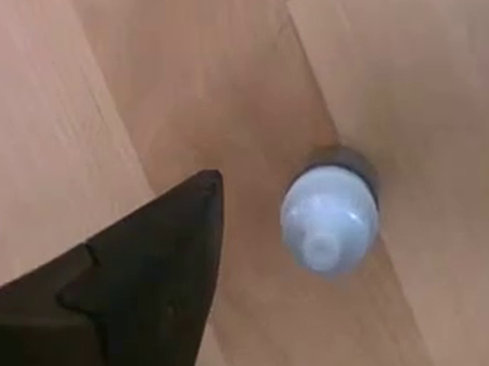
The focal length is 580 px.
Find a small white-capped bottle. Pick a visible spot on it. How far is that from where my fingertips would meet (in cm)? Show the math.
Where the fingertips would meet: at (362, 215), depth ~ 10.9 cm
Small white-capped bottle: at (331, 215), depth ~ 9.9 cm
Ahead = object depth - fingertip depth = 9.9 - 10.9 = -1.0 cm
Right of the fingertips ~ -0.6 cm
Down from the fingertips ~ -0.2 cm
Total distance = sqrt(ahead**2 + right**2 + down**2) = sqrt((-1.0)**2 + (-0.6)**2 + (-0.2)**2) = 1.2 cm
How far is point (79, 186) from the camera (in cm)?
14.6
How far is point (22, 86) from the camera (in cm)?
14.6
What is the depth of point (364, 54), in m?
0.14
